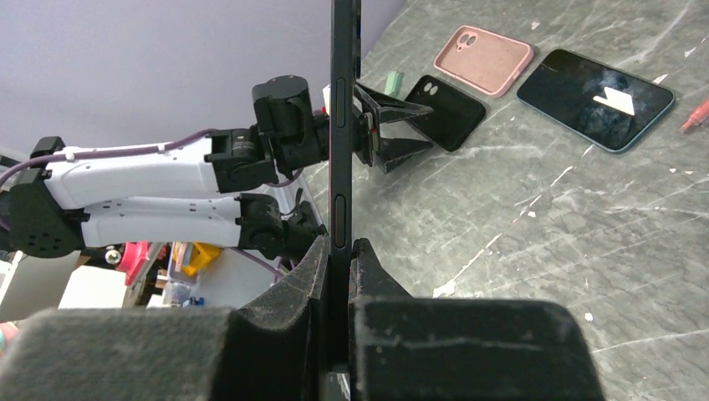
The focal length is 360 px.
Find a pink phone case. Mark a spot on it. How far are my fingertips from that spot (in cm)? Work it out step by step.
Where the fingertips would meet: pixel (347, 244), depth: about 14.9 cm
Pink phone case: pixel (483, 58), depth: about 50.7 cm
Forward = object depth - fingertip depth = 50.7 - 14.9 = 35.8 cm
Right of the fingertips: about 17.8 cm
Down from the fingertips: about -21.6 cm
Straight-line distance = sqrt(forward^2 + right^2 + down^2) = sqrt(35.8^2 + 17.8^2 + (-21.6)^2) = 45.4 cm
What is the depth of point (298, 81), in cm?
43.4
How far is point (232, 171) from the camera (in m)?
0.451
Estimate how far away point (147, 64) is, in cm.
64.5
